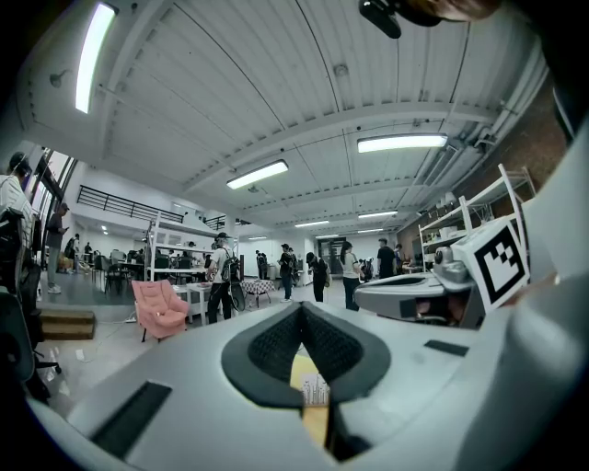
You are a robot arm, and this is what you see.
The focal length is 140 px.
Which one is less deep in the scene, the spot at pixel [295, 231] or the spot at pixel [331, 186]?
the spot at pixel [331, 186]
In this photo, does the spot at pixel [278, 145] lie less than 10 feet from the point the shot was taken from? Answer yes or no.
yes
Tell me the distance from the viewpoint to the spot at pixel [327, 193]. Roughly is fine. Say it as you would aloud.
eleven feet
Checking: how far is the spot at pixel [342, 304] from my camera right now? Roughly is fine. Say it as you would aloud.
eleven feet
The spot at pixel [216, 282] — depth? Roughly is fine. Say it as you would aloud.
six feet
distance camera the spot at pixel [289, 122]
Roughly is fine. Say it as you would aloud.
five feet
Determine the distance from the spot at pixel [289, 122] to the spot at pixel [295, 231]. Roughly is fine. Say it as you would aloud.
thirteen feet
Distance of the spot at pixel [327, 193] relative to the spot at pixel [342, 304]? Roughly is fine. Say it as you would aloud.
ten feet
